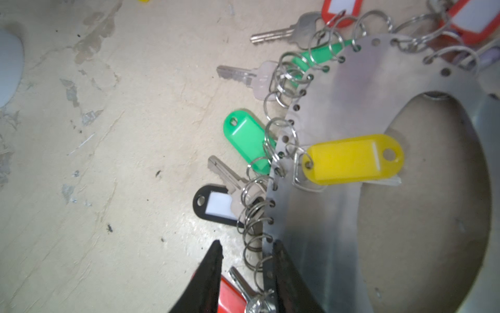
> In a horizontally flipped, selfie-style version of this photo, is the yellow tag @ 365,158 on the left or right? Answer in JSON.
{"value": "left"}
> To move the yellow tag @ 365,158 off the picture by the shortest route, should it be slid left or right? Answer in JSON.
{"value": "right"}
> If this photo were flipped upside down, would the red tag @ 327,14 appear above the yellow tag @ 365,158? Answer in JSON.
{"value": "no"}
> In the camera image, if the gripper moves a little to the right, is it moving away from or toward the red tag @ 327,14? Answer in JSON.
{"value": "toward"}
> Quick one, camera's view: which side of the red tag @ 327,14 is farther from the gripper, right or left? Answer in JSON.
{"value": "right"}
